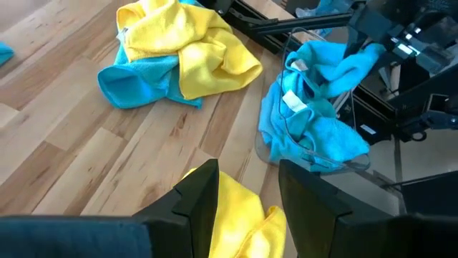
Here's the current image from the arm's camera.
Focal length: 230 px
> Which is closest to the gripper fingers — the white label located at x=291, y=99 or the yellow towel located at x=174, y=28?
white label
> In which direction and by how much should the end effector translate sideways to align with the cloth located at x=301, y=127 (millimetres)? Just the number. Use signs: + is right.
+102
> How much further along its pointing direction must the tool tip go to reach the level of the cloth located at x=301, y=127 (millimetres)? Just the number.
252
